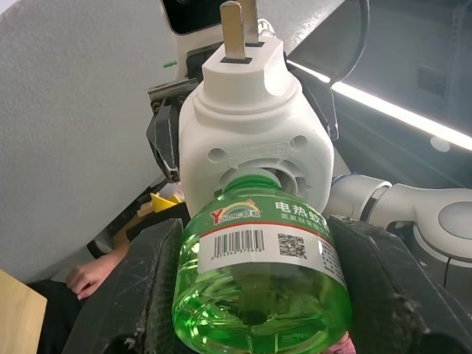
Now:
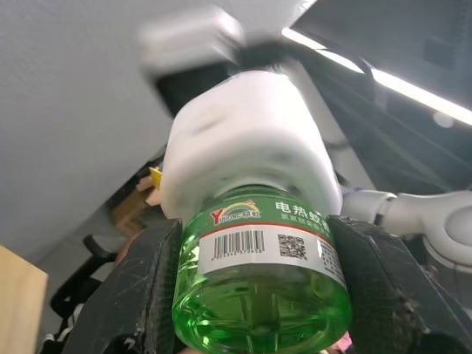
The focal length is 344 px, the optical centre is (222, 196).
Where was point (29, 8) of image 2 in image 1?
[37, 41]
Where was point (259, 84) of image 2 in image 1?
moved
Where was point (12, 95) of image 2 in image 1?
[17, 122]
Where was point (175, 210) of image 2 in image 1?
moved
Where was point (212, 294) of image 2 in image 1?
moved
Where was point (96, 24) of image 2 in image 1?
[100, 56]
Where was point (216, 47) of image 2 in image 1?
moved
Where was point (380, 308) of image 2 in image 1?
on the gripper
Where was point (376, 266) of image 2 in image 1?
on the gripper
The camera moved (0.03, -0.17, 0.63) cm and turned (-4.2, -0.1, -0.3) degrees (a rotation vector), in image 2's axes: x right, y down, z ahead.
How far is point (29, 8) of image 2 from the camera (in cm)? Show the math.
Match in image 1: (37, 41)
Lens distortion: small
Corrected for the turn = (37, 41) rotated by (4.2, 0.1, 0.3) degrees = (32, 9)
Shift in x = 32 - 29 = 3 px, too small to triangulate
Depth ~ 50.0 cm
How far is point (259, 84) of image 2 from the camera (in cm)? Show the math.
Match in image 1: it moved, so can't triangulate
Depth ~ 11.4 cm
